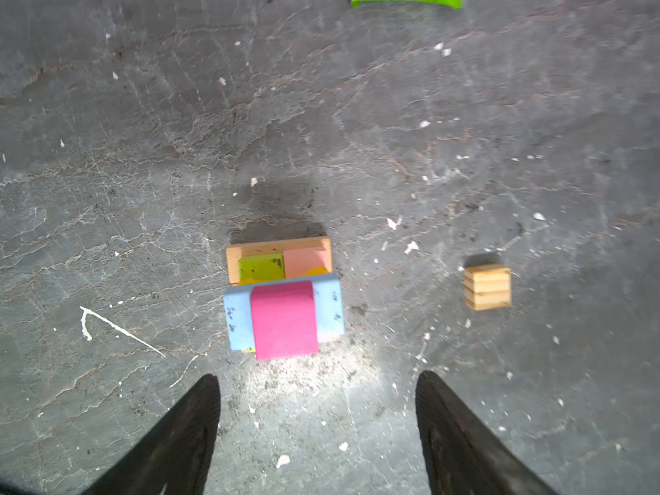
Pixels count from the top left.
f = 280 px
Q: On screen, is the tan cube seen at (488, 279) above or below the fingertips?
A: above
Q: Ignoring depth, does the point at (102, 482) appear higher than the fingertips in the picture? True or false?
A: false
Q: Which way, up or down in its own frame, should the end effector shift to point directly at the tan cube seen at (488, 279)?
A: down
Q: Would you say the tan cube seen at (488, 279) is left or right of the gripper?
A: right
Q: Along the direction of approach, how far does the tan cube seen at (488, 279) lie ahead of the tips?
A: 11.7cm
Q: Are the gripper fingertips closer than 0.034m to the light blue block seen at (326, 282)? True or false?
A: false
